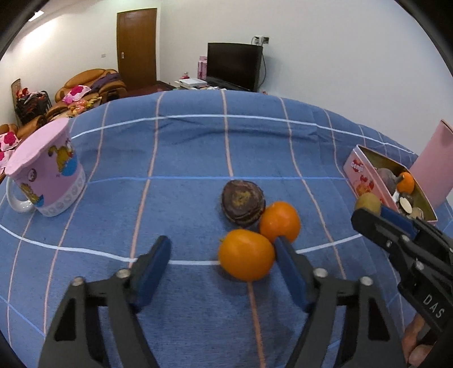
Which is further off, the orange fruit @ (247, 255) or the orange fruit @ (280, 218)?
The orange fruit @ (280, 218)

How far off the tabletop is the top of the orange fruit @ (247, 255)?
2.8 cm

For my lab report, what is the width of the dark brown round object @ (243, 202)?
3.9 cm

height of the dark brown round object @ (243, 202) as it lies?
2.3 cm

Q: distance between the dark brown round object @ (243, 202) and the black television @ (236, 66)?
164.1 cm

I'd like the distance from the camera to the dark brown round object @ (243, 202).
14.2 cm

